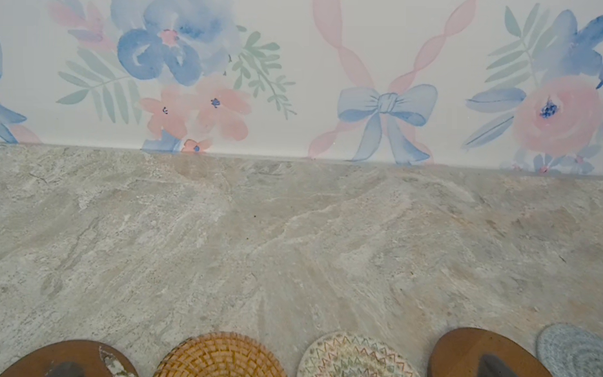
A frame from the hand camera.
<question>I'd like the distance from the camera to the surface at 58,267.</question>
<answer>That's 0.394m.</answer>
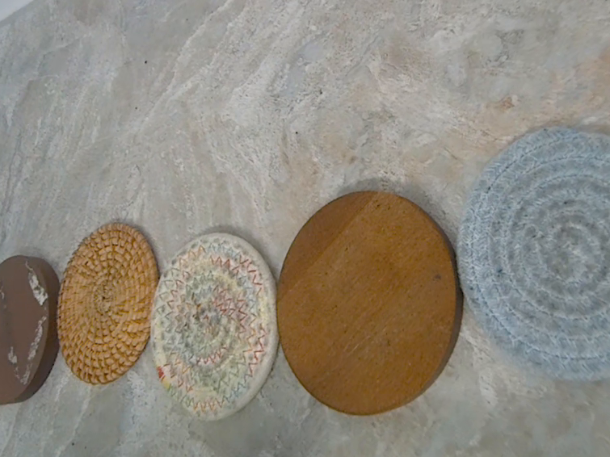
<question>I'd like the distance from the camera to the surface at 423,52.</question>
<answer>That's 0.297m.</answer>
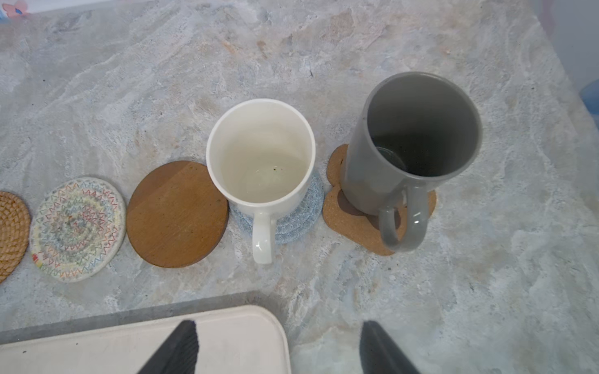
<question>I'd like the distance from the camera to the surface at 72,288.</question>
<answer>That's 0.269m.</answer>
